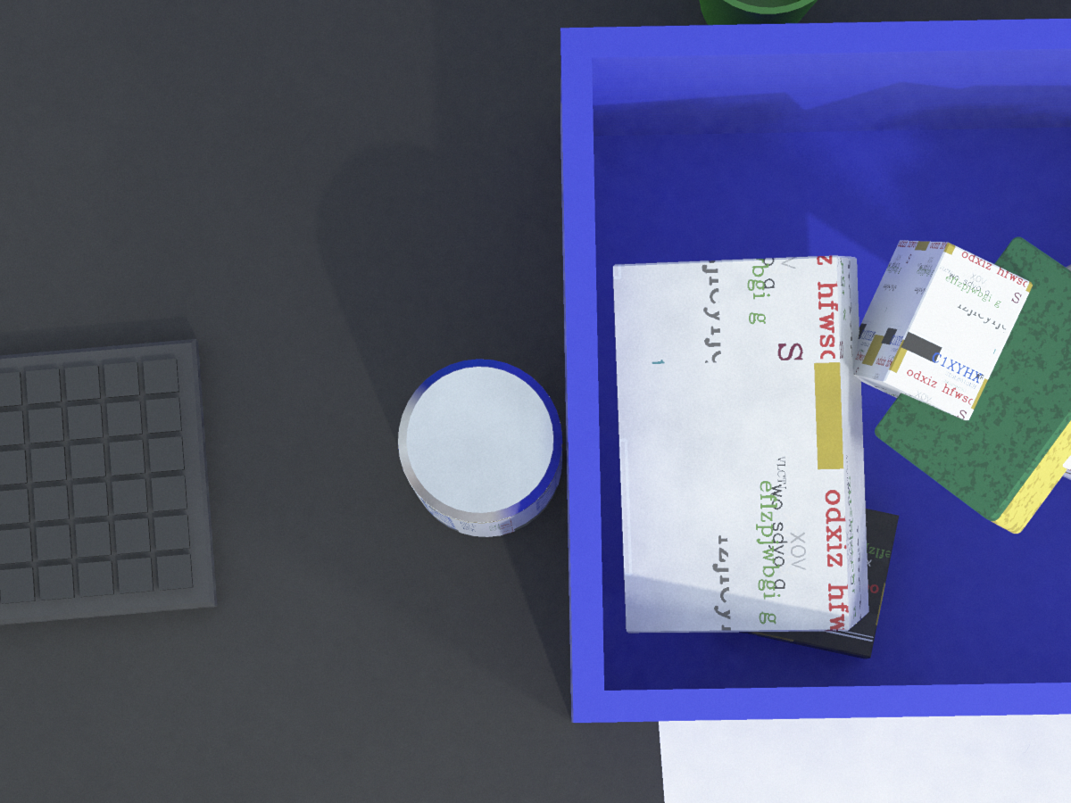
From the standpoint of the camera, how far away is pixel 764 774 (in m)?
1.360

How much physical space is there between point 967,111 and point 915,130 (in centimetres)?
4.6

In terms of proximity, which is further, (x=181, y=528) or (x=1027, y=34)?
(x=181, y=528)

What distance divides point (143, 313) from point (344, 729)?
22.6 cm

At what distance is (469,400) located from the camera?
127.1cm

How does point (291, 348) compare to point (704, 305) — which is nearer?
point (704, 305)

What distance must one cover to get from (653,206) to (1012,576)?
25.1cm

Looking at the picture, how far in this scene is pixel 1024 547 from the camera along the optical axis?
1369 mm

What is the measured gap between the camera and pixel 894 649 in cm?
136.4

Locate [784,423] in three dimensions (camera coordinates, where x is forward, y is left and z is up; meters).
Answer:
(1.232, -0.109, -0.010)

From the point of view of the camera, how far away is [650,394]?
1246 mm

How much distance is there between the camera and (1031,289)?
121.5 cm

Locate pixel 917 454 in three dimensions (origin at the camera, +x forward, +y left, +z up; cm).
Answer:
(122.3, -16.5, -2.3)

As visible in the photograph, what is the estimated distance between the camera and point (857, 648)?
52.68 inches

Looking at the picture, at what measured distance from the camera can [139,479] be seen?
1.362m

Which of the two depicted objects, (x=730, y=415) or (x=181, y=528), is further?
(x=181, y=528)

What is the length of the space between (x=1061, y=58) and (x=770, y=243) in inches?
7.78

